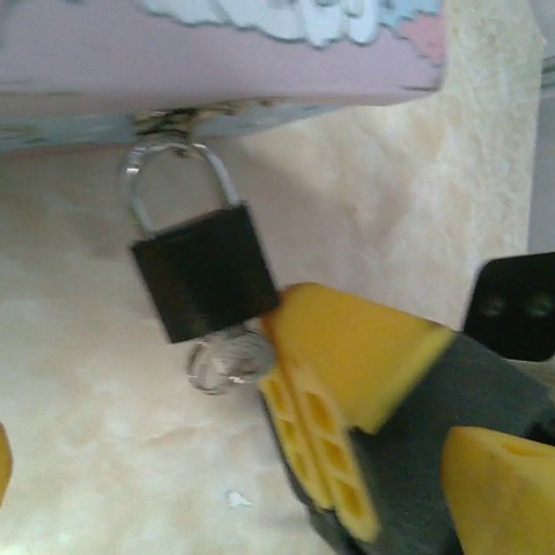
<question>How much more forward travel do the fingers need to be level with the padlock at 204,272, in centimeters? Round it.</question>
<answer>3</answer>
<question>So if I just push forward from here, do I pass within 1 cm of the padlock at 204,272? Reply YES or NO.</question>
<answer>NO.</answer>
